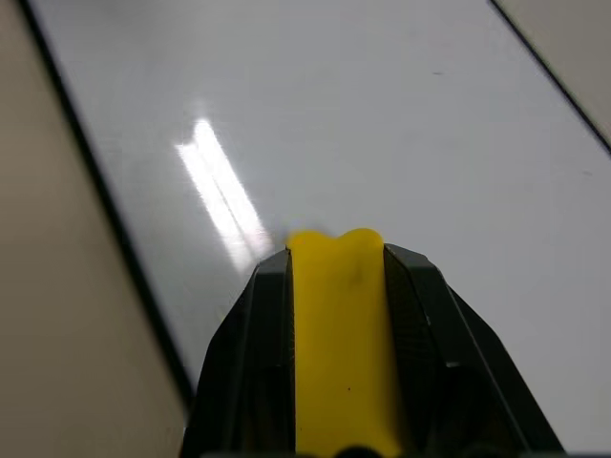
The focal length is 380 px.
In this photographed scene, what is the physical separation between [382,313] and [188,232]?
5.8 cm

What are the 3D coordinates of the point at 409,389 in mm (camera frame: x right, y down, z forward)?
(21, 32, 73)

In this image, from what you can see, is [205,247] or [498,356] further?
[205,247]

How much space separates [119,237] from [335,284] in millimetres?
60

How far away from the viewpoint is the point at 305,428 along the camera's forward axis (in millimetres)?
77

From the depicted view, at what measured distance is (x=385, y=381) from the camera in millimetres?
80

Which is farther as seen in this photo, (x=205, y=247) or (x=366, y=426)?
(x=205, y=247)

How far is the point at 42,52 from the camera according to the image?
11.8 cm

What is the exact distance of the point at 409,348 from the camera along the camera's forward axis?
2.88 inches

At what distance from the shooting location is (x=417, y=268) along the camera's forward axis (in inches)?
3.10

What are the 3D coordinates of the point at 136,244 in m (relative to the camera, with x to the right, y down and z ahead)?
(-0.045, 0.004, 0.103)

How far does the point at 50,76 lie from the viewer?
0.116m

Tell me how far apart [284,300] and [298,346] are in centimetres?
1.8

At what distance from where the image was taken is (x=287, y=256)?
9.3 centimetres

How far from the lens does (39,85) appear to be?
0.114 meters

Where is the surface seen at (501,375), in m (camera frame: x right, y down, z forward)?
(0.033, 0.024, 0.060)

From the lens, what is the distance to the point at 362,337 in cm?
8.5

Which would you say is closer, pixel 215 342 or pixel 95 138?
pixel 215 342

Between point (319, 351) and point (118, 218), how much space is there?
6.6cm

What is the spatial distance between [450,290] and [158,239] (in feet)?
0.250

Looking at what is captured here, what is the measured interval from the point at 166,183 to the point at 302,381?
6.8cm
